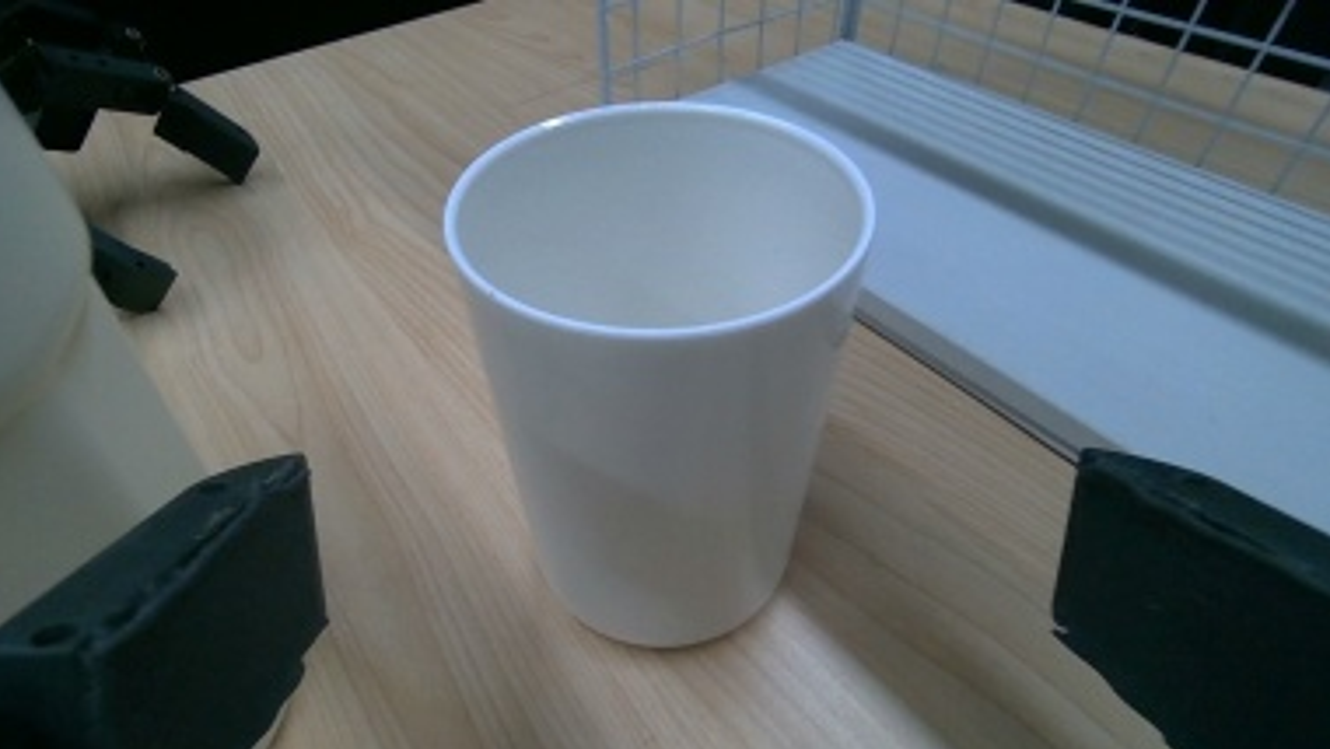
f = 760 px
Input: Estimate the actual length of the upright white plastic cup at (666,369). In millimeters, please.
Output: 113 millimeters
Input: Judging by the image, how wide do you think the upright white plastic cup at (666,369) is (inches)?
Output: 2.5 inches
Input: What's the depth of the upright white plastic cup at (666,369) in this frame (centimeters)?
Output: 11.1 centimeters
